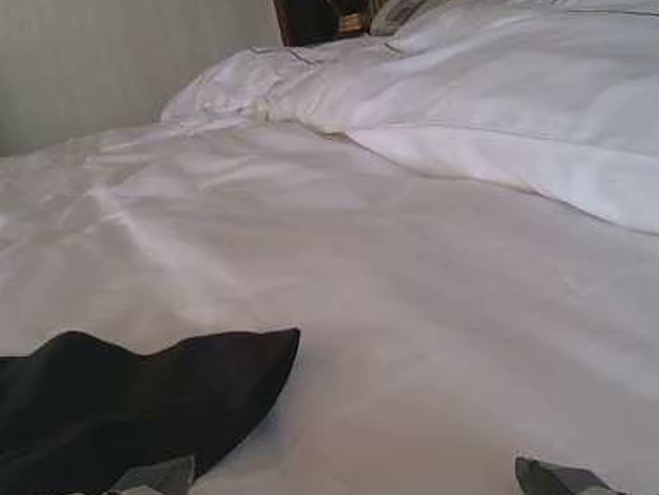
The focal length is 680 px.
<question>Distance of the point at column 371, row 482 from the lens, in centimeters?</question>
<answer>22.4</answer>
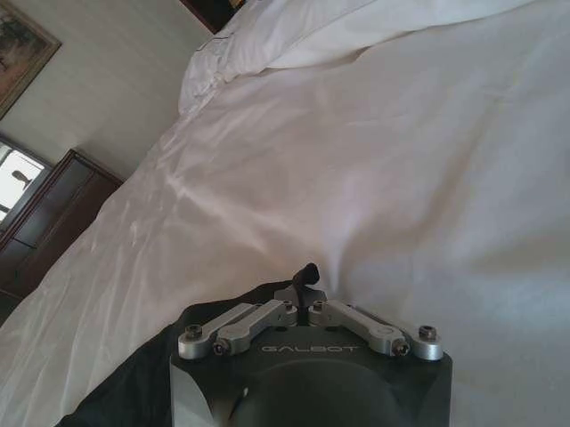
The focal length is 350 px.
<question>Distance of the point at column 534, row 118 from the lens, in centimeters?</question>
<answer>16.2</answer>
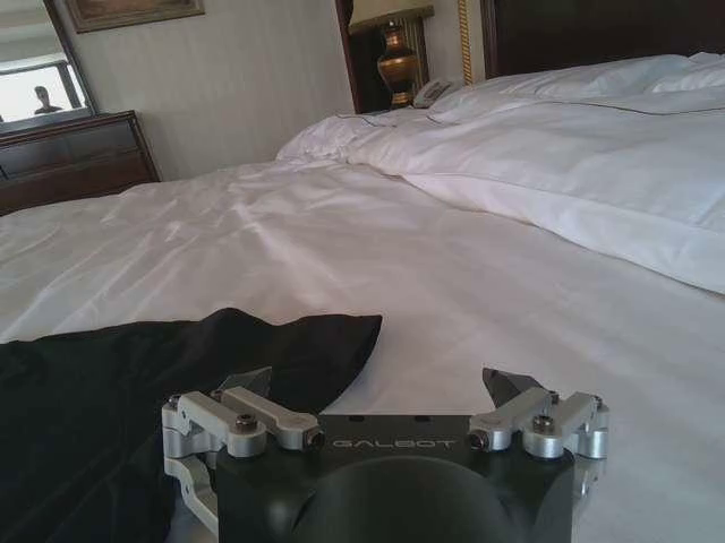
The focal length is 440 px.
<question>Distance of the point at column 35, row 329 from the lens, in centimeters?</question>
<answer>44.1</answer>
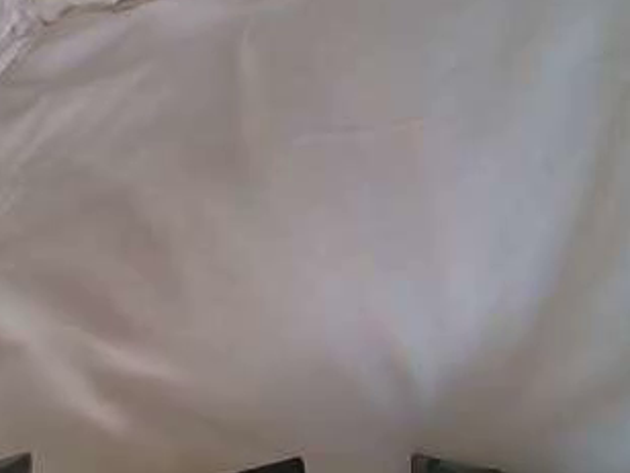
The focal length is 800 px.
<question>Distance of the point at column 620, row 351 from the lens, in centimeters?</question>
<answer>15.9</answer>
